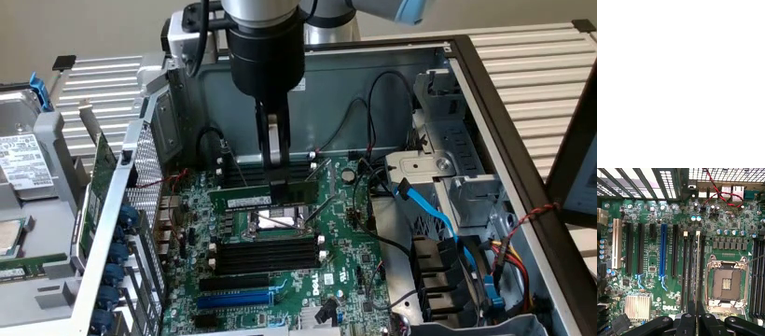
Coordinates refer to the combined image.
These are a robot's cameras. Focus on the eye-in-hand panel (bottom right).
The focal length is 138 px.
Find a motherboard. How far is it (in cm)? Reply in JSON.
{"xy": [678, 210], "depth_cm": 24.5}
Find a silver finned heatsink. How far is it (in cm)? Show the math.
Location: (638, 307)
Endpoints: (624, 307), (650, 308)
Size in the image = sqrt((650 - 624)**2 + (308 - 307)**2) = 26 px
Real size ~ 4.6 cm
Depth = focal length * real size / size in the image = 138 * 4.6 / 26 = 24.4 cm
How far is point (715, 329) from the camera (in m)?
0.080
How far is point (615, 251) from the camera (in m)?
0.235
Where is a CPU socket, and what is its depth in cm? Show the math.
Location: (726, 283)
Endpoints: (724, 312), (727, 260)
Size in the image = sqrt((727 - 724)**2 + (312 - 260)**2) = 52 px
Real size ~ 9.0 cm
Depth = focal length * real size / size in the image = 138 * 9.0 / 52 = 23.9 cm
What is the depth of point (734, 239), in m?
0.244
